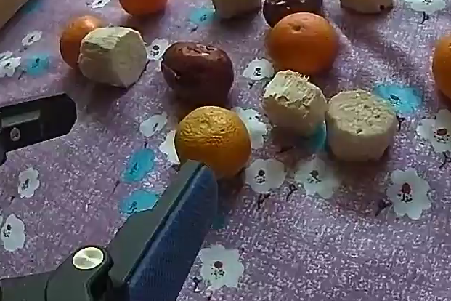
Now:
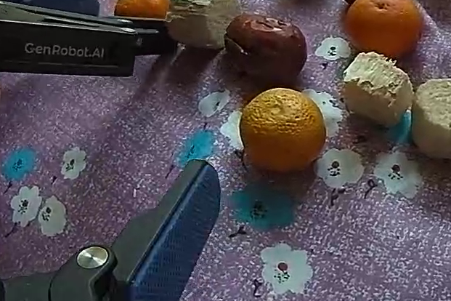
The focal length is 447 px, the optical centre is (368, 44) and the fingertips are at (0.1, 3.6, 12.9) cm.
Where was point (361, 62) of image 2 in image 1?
[278, 80]
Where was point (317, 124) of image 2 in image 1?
[241, 137]
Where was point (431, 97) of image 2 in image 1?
[341, 107]
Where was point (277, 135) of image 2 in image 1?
[205, 147]
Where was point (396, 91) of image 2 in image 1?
[310, 103]
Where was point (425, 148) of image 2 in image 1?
[340, 154]
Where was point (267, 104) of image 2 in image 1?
[196, 120]
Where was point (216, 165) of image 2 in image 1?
[158, 178]
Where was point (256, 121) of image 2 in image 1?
[187, 135]
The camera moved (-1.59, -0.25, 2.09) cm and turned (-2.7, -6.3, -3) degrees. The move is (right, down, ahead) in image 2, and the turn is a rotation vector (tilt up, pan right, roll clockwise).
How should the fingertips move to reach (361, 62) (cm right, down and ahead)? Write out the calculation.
Same point in image 1: (278, 80)
Lens distortion: small
Without the rotation = (278, 80) rotated by (2.7, 6.3, 3) degrees = (327, 55)
Disparity in x = 327 - 361 = -34 px
Pixels from centre = 327 - 368 = -41 px
Depth = (focal length · move right - pixels from centre · move ahead) / disparity = (447 · (-1.59) - (-41) · 2.09) / (-34) = (-710.73 - (-85.69)) / (-34) = -625.04 / (-34) = 18.4 cm
Right of the camera = (x - centre x) · depth / focal length = (361 - 368) · 18.4 / 447 = -0.3 cm
Down from the camera = (y - centre y) · depth / focal length = (62 - 44) · 18.4 / 447 = 0.7 cm
From the fingertips = (right, down, depth) - fingertips = (-0.3, 0.7, 18.4) - (0.1, 3.6, 12.9) = (-0.4, -2.9, 5.5) cm
Between the fingers? no
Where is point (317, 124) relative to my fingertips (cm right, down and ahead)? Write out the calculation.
Same point in image 1: (241, 137)
Lens distortion: too large to triangulate
Estimated depth ≈ 16.5 cm
Right of the camera = (x - centre x) · depth / focal length = (317 - 368) · 16.5 / 447 = -1.9 cm
Down from the camera = (y - centre y) · depth / focal length = (124 - 44) · 16.5 / 447 = 3.0 cm
From the fingertips = (right, down, depth) - fingertips = (-1.9, 3.0, 16.5) - (0.1, 3.6, 12.9) = (-2.0, -0.6, 3.6) cm
Between the fingers? no
